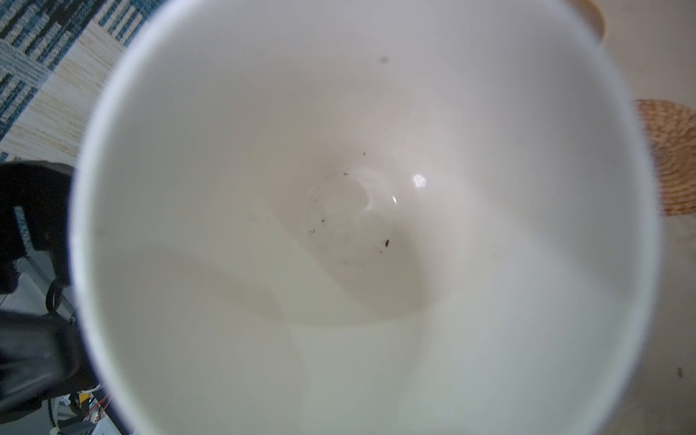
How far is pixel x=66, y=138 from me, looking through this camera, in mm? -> Roughly 453 millimeters from the viewpoint.
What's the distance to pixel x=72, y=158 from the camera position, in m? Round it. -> Around 0.47 meters.
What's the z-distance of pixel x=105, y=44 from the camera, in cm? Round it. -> Pixel x=105, y=44 sits about 46 centimeters away.
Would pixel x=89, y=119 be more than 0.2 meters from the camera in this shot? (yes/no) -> Yes
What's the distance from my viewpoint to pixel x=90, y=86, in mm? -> About 458 millimeters from the camera.
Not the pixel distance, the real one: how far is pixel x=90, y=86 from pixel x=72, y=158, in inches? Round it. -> Estimated: 5 inches.
